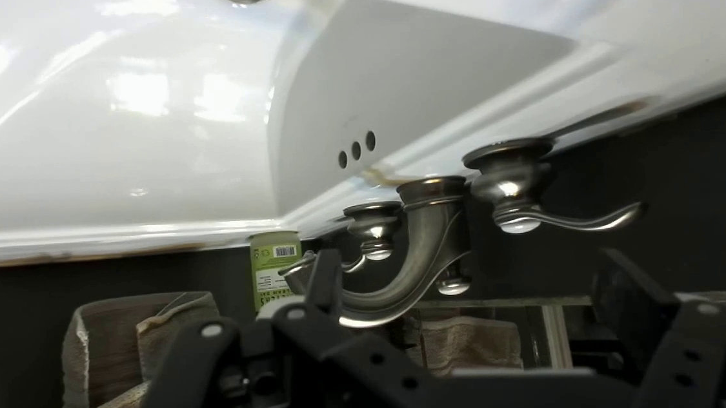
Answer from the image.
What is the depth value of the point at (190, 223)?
approximately 0.529 meters
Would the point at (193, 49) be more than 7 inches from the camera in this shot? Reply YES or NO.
YES
